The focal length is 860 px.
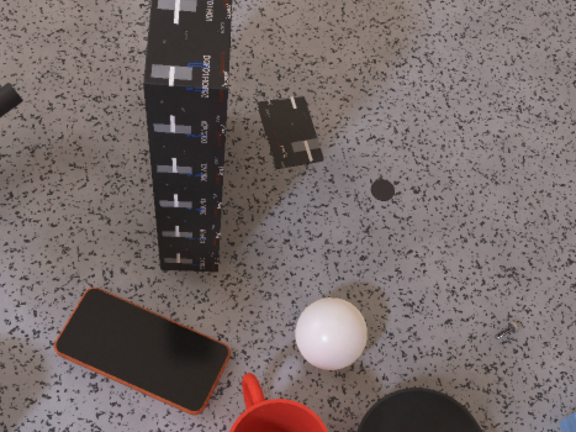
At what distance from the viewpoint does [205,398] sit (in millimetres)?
785

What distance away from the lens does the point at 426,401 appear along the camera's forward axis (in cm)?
79.1

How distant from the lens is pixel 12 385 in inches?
30.83

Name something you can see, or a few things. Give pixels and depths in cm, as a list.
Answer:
- phone (143, 351): 80.0 cm
- ball (331, 333): 76.4 cm
- box (190, 70): 58.1 cm

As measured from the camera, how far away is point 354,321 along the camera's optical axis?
0.77 meters

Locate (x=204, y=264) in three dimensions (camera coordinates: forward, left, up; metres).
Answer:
(0.834, 0.080, -0.047)

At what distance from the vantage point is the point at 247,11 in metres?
1.00

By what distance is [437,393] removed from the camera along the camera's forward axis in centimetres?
78.3

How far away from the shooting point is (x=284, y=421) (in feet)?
2.46

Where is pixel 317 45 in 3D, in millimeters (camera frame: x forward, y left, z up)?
(991, -34, 196)

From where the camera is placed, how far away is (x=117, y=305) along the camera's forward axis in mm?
817
